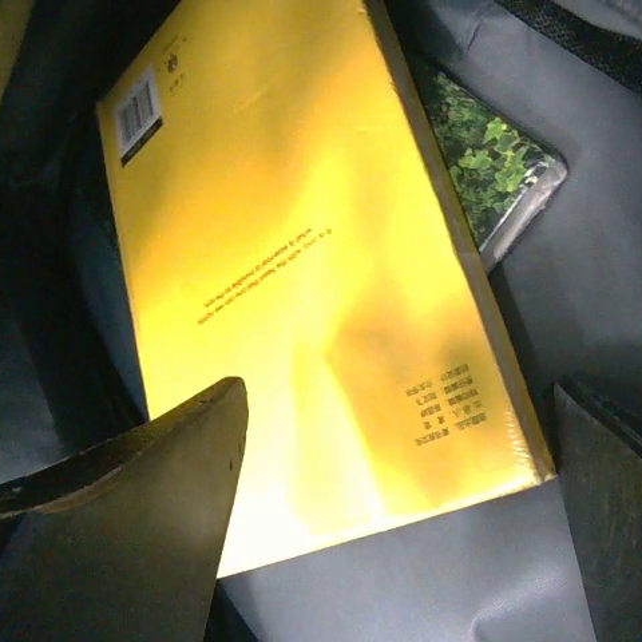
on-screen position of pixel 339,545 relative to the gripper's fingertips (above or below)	below
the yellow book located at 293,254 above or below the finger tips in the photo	above
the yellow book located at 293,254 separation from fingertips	0.047 meters
